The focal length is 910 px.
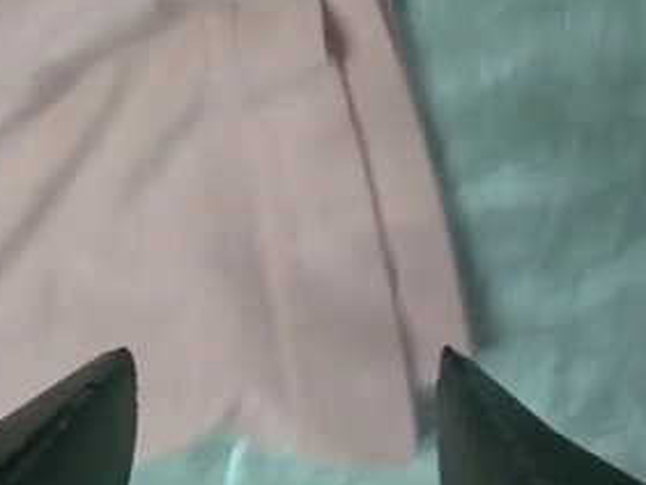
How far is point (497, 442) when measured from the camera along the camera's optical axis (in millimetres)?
103

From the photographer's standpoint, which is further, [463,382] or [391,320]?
[391,320]

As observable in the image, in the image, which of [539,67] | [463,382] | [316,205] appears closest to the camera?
[463,382]

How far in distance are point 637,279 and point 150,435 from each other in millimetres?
132

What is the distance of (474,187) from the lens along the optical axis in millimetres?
200

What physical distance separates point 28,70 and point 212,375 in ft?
0.290

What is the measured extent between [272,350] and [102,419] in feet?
0.328

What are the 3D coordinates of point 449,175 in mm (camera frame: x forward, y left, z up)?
(201, -28, 15)

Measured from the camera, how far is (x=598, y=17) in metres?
0.183

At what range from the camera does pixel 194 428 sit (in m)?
0.239

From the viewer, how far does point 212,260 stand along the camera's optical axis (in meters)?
0.223

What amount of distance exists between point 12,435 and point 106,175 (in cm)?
12.5

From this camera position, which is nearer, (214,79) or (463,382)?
(463,382)

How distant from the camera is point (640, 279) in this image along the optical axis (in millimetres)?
196

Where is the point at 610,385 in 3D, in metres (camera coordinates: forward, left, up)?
(0.205, -0.065, -0.032)

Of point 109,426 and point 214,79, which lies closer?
point 109,426

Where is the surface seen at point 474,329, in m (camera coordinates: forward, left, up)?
(0.210, -0.035, -0.020)

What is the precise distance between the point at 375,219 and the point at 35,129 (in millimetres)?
89

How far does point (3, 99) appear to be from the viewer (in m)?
0.224

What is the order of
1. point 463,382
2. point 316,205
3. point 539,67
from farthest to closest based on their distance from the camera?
point 316,205 → point 539,67 → point 463,382

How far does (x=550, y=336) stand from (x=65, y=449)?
0.126 metres

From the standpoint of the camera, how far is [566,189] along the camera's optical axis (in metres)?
0.194

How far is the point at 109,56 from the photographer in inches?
8.36
